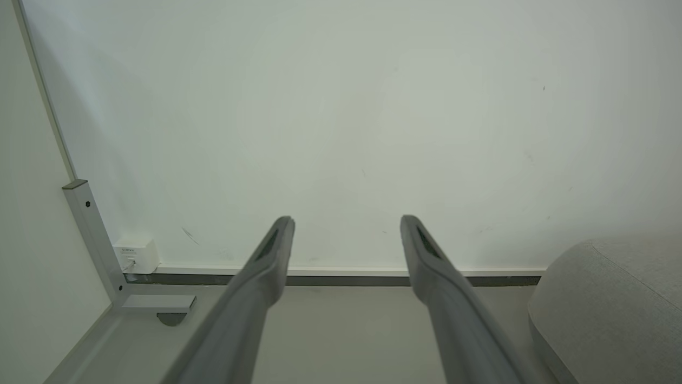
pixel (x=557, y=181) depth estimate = 0.70 m
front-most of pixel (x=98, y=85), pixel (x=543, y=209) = pixel (x=98, y=85)
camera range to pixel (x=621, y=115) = 0.63 m
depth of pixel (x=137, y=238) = 0.69 m
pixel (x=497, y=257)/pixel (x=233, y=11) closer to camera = pixel (x=233, y=11)
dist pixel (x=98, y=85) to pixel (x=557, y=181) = 1.14 m
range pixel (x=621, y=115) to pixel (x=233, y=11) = 0.94 m
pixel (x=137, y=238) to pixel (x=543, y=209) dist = 1.13 m
